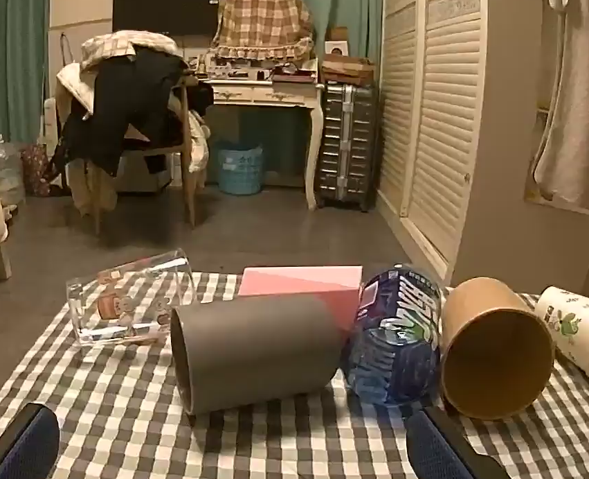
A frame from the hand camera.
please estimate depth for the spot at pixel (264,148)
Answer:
I'd estimate 2.66 meters.
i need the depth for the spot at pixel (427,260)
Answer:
The camera is 1.63 meters from the spot at pixel (427,260).
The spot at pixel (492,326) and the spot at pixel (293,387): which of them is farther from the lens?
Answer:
The spot at pixel (492,326) is the more distant one.
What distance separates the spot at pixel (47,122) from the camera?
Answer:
2.23 meters, roughly.
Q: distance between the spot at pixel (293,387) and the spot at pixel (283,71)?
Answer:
The distance is about 2.21 meters.
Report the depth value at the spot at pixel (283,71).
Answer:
Maybe 2.22 meters.
